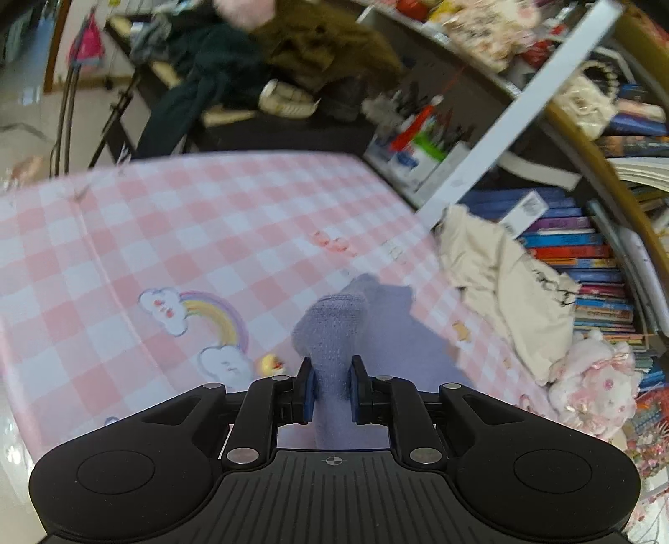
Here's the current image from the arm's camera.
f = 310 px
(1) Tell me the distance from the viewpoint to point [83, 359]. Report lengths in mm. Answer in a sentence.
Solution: Along the camera's viewing axis, point [83, 359] is 137 millimetres out.
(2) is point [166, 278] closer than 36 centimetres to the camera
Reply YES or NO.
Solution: YES
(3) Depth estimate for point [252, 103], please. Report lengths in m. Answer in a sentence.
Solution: Point [252, 103] sits 0.400 metres from the camera.
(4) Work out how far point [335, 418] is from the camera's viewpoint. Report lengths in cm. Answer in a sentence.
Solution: Relative to the camera, point [335, 418] sits at a depth of 12.5 centimetres.
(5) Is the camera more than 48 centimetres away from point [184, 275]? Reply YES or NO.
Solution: NO
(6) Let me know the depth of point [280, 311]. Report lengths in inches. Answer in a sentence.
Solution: Point [280, 311] lies at roughly 9.7 inches from the camera.
